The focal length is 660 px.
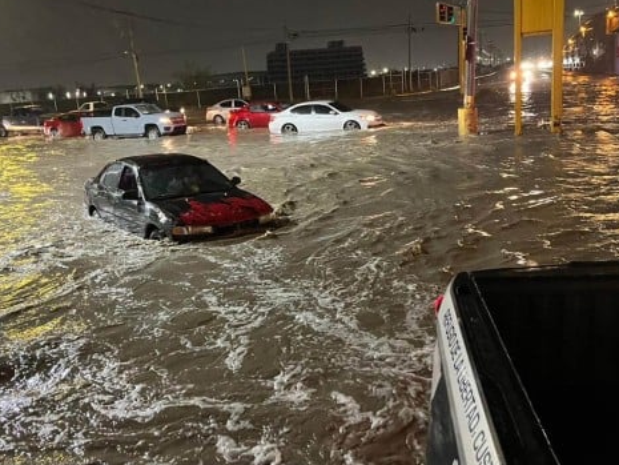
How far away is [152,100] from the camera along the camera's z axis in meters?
57.5

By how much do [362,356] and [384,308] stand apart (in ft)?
3.74

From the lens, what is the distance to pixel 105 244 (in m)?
9.90

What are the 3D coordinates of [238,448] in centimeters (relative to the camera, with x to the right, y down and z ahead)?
(-45, 139, 424)

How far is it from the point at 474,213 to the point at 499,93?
125 ft

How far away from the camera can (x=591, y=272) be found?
2143mm

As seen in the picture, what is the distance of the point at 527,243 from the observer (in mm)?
8368

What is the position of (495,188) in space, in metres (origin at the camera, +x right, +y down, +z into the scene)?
(3.46, -0.82, 12.07)

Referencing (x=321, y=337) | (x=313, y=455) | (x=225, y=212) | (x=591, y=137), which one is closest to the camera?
(x=313, y=455)

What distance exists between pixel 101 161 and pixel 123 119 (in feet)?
31.1

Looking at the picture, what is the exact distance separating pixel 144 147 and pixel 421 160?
1302 cm

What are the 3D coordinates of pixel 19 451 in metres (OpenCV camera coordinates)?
(-1.92, 1.45, 4.42)

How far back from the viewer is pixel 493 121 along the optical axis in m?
25.0

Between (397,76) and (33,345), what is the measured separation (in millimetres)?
61683

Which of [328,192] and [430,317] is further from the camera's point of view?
[328,192]

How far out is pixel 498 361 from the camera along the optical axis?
61.6 inches

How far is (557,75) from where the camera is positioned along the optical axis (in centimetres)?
1878

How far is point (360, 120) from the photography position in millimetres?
25803

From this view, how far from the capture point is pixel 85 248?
387 inches

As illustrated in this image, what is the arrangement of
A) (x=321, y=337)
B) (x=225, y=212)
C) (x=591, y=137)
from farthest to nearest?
(x=591, y=137) > (x=225, y=212) > (x=321, y=337)

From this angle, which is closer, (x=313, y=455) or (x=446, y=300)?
(x=446, y=300)

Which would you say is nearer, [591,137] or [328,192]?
[328,192]

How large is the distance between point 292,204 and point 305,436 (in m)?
8.14
